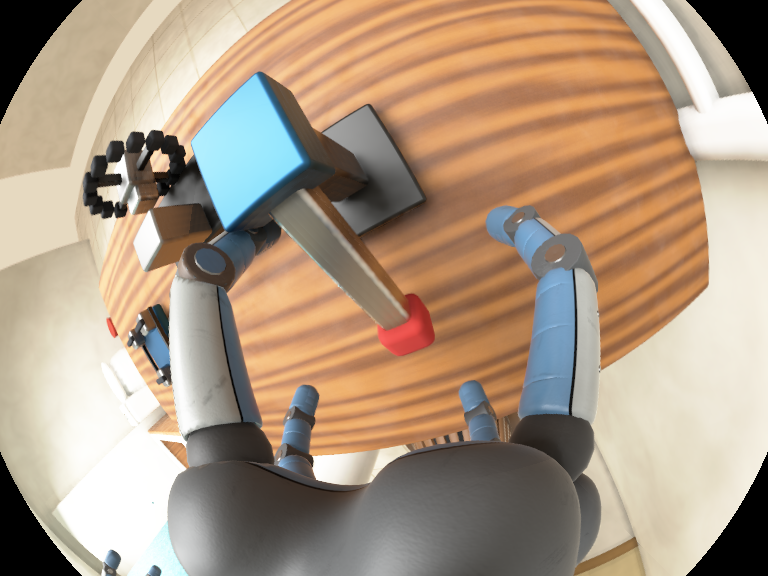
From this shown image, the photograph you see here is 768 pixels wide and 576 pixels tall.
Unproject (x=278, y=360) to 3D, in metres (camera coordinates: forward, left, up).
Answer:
(0.316, 0.145, -0.100)

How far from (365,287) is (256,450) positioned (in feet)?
0.338

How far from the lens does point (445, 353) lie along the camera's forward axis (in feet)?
0.878

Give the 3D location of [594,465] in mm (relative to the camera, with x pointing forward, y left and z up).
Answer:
(909, -1346, -1135)

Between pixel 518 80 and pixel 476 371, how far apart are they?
32.2 centimetres

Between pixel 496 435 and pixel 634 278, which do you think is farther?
pixel 634 278

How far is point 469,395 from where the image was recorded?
0.184m

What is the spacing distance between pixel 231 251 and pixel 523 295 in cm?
25.2

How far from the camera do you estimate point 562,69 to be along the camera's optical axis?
145 mm

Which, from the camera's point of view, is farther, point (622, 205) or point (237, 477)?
point (622, 205)

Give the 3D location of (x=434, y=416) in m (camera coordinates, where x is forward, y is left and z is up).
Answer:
(0.300, -0.067, -0.171)

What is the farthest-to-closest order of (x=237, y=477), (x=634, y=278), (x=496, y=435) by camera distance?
1. (x=634, y=278)
2. (x=496, y=435)
3. (x=237, y=477)

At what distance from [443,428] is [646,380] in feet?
2.780

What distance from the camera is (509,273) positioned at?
0.229 m

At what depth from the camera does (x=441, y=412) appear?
0.296 metres

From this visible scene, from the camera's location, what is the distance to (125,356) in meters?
1.559

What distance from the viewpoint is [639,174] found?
159 mm

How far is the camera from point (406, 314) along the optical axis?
16.0 cm

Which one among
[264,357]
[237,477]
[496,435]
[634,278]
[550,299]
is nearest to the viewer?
[237,477]

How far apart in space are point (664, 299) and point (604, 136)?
0.235m

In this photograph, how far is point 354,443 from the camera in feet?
1.137

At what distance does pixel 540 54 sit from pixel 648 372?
0.946 m
